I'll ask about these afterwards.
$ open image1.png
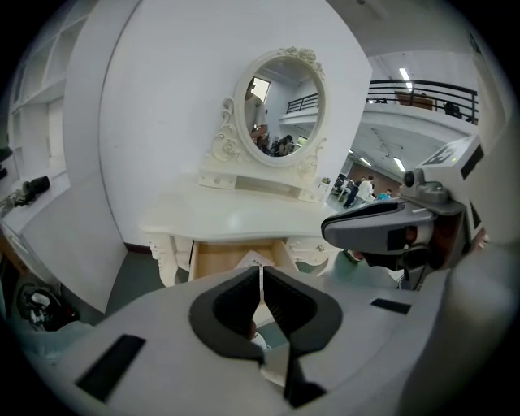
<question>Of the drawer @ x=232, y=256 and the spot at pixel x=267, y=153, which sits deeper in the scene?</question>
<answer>The spot at pixel x=267, y=153.</answer>
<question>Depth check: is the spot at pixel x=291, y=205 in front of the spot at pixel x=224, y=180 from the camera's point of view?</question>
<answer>No.</answer>
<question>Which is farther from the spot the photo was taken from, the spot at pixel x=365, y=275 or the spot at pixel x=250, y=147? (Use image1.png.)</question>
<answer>The spot at pixel x=365, y=275.</answer>
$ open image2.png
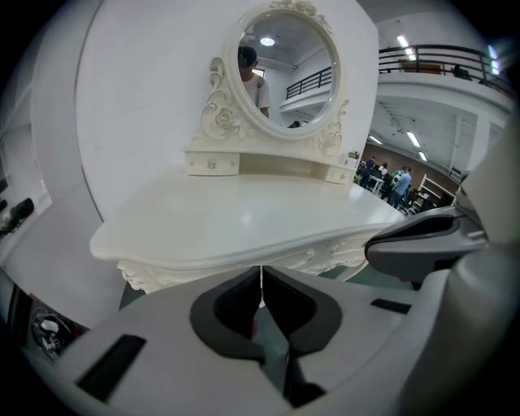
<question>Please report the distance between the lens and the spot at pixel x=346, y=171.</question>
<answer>Around 49.0 cm.</answer>
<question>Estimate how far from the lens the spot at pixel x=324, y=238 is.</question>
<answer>Around 21.4 cm.</answer>
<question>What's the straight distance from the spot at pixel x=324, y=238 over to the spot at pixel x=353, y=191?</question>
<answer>Around 41.8 cm.</answer>
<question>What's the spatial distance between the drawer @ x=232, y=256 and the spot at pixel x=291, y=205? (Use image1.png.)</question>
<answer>Around 38.2 cm.</answer>
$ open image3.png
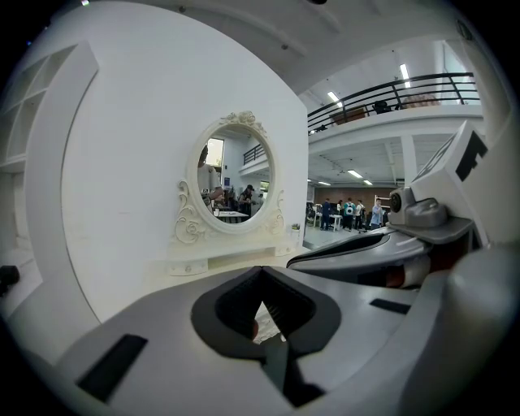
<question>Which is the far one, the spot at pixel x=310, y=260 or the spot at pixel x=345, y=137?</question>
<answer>The spot at pixel x=345, y=137.</answer>
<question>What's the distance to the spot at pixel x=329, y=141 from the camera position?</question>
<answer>Around 233.7 cm.</answer>
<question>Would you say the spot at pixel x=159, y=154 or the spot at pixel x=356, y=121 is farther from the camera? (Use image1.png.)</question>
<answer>The spot at pixel x=356, y=121.</answer>
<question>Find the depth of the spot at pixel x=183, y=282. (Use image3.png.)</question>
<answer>Around 40.1 cm.</answer>
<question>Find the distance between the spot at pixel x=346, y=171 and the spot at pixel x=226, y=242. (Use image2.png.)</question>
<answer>Around 59.4 cm.</answer>
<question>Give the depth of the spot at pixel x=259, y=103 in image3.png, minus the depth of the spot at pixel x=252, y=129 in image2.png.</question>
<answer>23.3 cm.</answer>
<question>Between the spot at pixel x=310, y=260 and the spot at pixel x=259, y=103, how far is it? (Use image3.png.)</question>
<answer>Around 91.2 cm.</answer>
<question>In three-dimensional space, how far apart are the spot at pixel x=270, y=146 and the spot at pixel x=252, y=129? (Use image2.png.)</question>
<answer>Around 10.2 cm.</answer>
